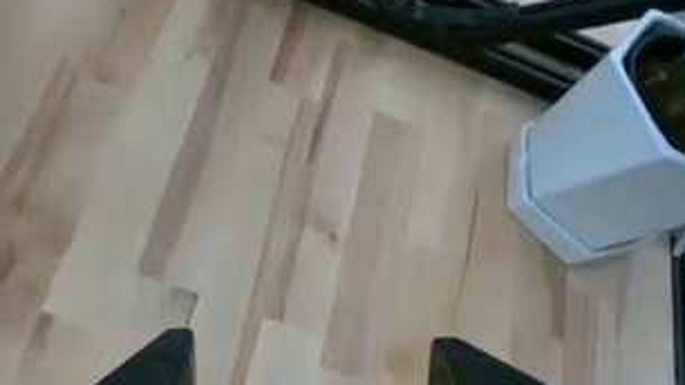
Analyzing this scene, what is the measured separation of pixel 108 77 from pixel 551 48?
387 millimetres

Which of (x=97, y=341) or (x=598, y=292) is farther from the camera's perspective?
(x=598, y=292)

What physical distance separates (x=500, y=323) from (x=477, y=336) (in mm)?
23

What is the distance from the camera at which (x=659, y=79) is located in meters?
0.510

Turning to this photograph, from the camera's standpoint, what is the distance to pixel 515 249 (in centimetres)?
57.1

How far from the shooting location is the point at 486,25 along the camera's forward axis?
2.019 ft

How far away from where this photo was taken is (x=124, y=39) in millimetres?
526

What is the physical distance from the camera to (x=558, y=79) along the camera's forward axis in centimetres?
65.5

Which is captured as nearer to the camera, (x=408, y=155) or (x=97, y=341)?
(x=97, y=341)

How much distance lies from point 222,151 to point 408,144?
15.1cm

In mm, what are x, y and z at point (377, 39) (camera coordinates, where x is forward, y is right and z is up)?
(622, 27, 127)

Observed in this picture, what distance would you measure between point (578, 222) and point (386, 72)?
0.624ft

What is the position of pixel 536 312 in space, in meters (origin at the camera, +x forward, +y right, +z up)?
(0.550, 0.141, -0.089)

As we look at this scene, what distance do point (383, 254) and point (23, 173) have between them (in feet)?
0.827

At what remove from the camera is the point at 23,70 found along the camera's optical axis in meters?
0.483

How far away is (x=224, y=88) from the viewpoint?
0.540 meters

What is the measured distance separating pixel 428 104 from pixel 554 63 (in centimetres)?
13.2

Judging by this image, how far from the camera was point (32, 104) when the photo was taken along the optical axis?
0.474 m

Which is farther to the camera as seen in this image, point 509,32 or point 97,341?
point 509,32

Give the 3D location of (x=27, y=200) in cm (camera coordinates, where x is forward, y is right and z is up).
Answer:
(44.1, -20.0, -0.5)

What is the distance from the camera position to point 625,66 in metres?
0.506
